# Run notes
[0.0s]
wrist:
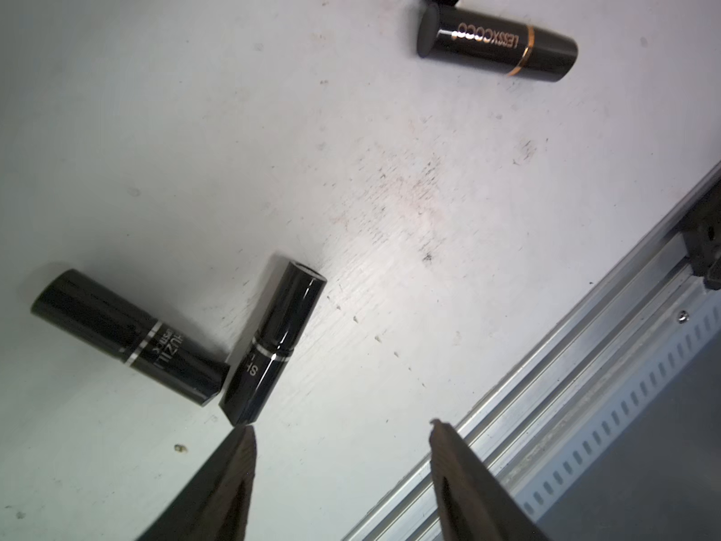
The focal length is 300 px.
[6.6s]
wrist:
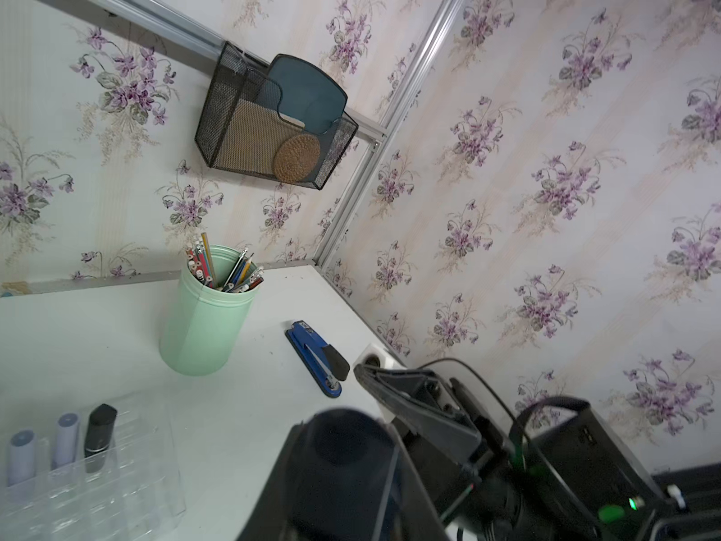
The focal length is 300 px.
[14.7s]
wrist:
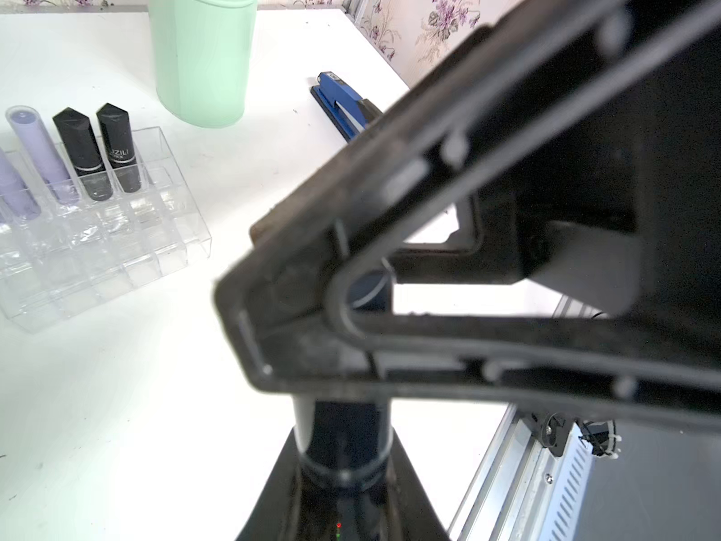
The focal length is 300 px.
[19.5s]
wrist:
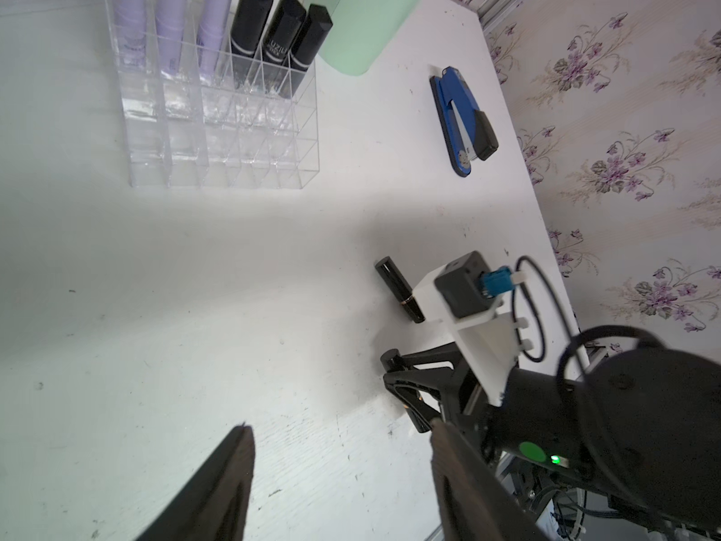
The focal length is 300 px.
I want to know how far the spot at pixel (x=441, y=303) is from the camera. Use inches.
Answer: 8.1 inches or so.
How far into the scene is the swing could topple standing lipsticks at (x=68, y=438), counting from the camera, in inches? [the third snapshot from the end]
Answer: About 9.7 inches.
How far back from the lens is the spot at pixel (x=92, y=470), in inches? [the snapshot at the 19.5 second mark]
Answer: Around 7.0 inches.
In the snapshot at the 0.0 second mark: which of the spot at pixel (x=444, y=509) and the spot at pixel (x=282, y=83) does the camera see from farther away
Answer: That's the spot at pixel (x=282, y=83).
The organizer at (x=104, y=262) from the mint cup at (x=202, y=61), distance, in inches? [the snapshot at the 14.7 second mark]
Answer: approx 8.4 inches
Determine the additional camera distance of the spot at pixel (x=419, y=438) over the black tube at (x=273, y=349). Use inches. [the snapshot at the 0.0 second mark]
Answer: By about 2.6 inches.
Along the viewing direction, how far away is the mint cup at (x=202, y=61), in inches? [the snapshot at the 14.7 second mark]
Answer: The depth is 12.1 inches.
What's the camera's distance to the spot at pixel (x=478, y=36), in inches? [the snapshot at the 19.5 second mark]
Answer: Its depth is about 24.7 inches.
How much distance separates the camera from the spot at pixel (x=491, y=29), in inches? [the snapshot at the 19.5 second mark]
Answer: Around 28.3 inches.
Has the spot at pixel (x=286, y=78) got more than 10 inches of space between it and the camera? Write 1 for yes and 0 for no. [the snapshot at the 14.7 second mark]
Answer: 1
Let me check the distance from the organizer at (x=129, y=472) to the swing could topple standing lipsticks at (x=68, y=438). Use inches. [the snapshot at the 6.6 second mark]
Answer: About 4.1 inches.
